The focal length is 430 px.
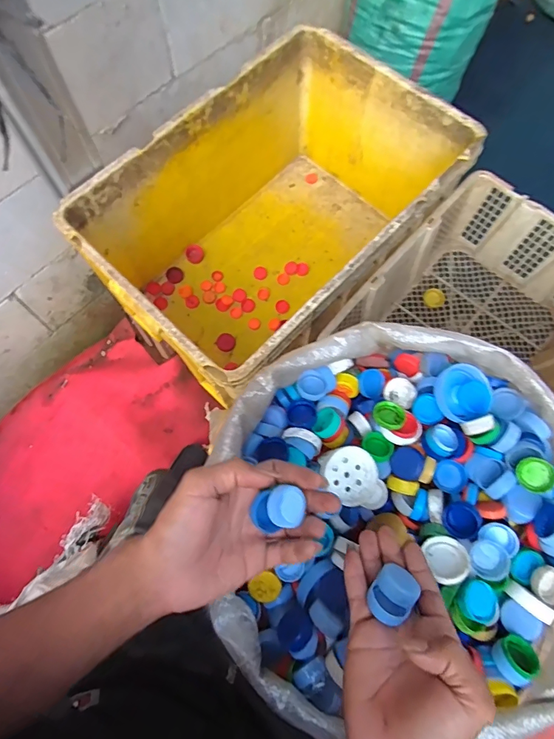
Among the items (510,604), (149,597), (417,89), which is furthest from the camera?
(417,89)

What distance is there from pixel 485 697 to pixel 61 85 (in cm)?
78.4

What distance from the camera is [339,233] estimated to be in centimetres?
101.1

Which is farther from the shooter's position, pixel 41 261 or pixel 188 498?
pixel 41 261

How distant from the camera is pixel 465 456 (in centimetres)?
42.4

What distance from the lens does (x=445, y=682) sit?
263 millimetres

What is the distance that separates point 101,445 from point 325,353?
1.112m

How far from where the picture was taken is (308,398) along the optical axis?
451mm

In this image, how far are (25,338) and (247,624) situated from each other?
108.0cm

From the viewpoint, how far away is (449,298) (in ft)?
2.940

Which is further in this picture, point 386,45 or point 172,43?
point 386,45

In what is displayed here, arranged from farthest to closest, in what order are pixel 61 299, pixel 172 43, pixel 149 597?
1. pixel 61 299
2. pixel 172 43
3. pixel 149 597

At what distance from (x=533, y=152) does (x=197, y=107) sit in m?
2.288

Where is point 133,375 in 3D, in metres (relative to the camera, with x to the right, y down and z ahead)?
(-0.452, 0.020, 1.352)

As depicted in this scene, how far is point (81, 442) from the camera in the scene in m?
1.329

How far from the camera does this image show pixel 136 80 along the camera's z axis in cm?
90.4

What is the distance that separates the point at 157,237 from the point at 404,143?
0.535 metres

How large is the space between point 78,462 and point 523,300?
1292 mm

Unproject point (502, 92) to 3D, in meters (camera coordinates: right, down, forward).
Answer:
(1.176, -1.446, 2.238)

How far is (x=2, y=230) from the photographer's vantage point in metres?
0.913

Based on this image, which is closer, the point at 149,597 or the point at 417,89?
the point at 149,597

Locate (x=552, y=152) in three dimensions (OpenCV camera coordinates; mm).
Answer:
(1459, -1150, 2267)

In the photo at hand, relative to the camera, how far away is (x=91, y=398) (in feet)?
4.373
